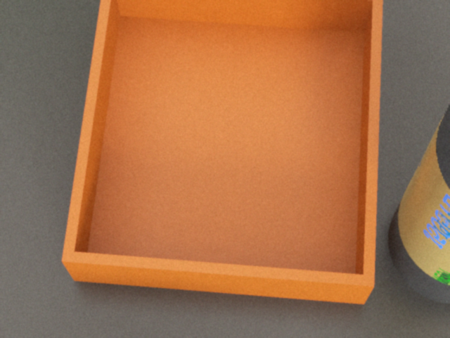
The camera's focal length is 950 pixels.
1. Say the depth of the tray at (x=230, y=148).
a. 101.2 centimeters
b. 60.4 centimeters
b
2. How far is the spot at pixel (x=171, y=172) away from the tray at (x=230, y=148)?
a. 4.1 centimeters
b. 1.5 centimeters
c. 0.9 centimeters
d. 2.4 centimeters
a
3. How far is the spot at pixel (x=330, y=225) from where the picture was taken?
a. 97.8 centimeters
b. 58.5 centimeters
b
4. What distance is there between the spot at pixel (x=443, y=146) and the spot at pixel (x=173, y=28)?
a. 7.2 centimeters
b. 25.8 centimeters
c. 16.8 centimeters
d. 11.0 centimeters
b
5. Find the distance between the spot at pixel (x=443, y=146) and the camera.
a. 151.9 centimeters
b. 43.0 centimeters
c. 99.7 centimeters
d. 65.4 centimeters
b
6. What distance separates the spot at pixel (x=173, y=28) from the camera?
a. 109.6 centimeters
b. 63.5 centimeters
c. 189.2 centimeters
b
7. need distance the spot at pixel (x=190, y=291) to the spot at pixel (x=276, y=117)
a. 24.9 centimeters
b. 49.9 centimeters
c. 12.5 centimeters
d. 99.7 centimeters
c
